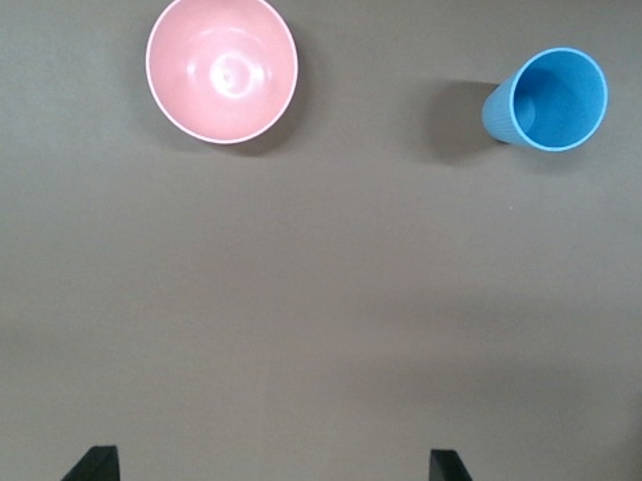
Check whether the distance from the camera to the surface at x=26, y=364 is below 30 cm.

No

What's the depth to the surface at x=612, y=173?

56.1 cm.

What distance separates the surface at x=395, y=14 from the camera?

About 53.1 cm from the camera.

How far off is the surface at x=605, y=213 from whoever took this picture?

Depth: 56.6 cm.

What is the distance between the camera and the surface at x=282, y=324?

Roughly 56.7 cm.

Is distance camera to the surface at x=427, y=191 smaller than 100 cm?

Yes

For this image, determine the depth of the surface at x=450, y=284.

56.9 cm or so.

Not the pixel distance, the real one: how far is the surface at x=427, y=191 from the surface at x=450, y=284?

10.3 cm

